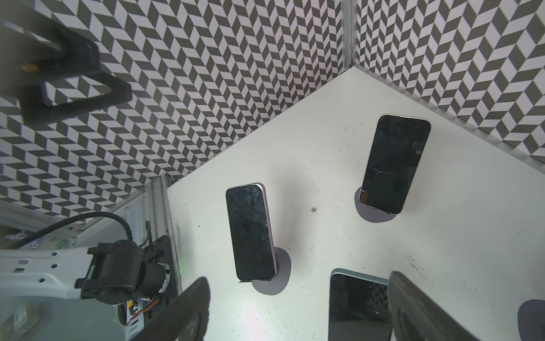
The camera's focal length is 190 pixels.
In terms of distance from the camera, by what margin does the spot at column 77, row 168 exceed the spot at column 144, row 48? Report lengths in meters.
0.074 m
From the camera's viewpoint, is the spot at column 513, row 232 closer in than the spot at column 151, row 38? True or false?
true
which one closer to camera, the spot at column 498, row 248 or the spot at column 186, row 51?
the spot at column 498, row 248
